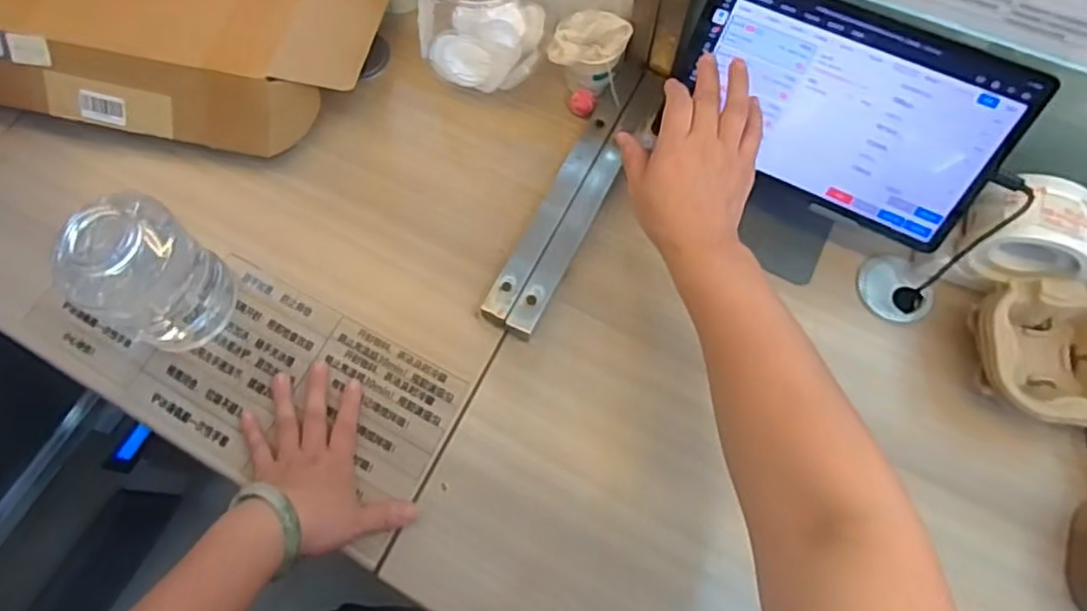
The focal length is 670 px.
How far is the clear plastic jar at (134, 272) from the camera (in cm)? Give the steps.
Endpoints: (55, 279), (235, 280)
Real size ≈ 15.7 cm
Apparent size = sqrt((235 - 55)^2 + (280 - 279)^2) = 180 px
Distance = focal length * real size / apparent size = 670 * 15.7 / 180 = 58.4 cm
